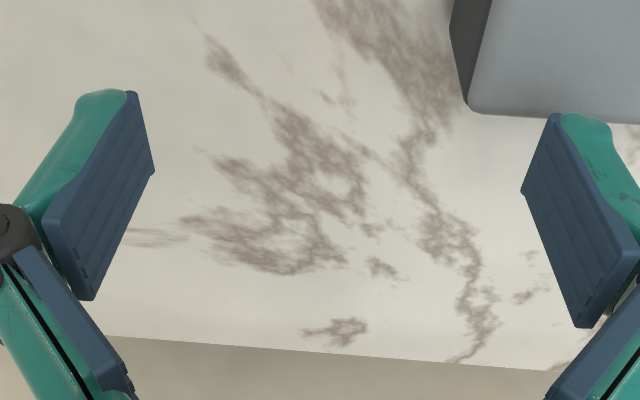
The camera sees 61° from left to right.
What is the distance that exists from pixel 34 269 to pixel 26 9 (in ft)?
0.452

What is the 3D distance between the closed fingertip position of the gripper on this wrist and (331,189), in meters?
0.100

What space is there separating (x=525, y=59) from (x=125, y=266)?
0.225 metres

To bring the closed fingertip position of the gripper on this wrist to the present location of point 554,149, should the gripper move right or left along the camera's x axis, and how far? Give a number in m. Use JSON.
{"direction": "right", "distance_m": 0.048}

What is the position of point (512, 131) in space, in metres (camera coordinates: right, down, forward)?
(0.074, -0.026, 0.207)

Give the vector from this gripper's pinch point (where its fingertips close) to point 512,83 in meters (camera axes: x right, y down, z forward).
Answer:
(0.044, -0.015, 0.002)

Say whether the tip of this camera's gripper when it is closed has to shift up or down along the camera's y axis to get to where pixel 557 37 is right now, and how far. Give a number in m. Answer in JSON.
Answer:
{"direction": "up", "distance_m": 0.024}

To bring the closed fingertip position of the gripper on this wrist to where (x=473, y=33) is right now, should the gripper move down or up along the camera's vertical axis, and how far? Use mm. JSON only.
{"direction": "up", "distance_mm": 28}

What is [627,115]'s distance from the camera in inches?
5.58

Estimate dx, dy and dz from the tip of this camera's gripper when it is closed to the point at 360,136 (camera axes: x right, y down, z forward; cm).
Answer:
(1.1, -1.0, 7.9)

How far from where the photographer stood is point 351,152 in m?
0.220

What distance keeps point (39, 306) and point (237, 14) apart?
0.129m

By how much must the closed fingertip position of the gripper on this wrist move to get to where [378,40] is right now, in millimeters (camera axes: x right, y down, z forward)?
(15, -40, 50)

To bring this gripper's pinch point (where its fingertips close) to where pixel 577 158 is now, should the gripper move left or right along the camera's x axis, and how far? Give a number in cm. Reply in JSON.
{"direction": "right", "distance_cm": 4.9}

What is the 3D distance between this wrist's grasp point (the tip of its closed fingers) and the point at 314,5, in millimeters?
66

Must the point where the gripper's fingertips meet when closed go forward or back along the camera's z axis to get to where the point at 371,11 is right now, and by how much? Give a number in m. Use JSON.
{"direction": "forward", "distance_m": 0.043}

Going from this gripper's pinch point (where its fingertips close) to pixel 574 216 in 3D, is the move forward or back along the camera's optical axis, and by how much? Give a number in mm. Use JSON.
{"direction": "back", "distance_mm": 24}

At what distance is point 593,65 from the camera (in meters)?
0.132

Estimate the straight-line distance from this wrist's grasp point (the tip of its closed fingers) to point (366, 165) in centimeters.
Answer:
9.0

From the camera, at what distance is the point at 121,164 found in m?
0.119
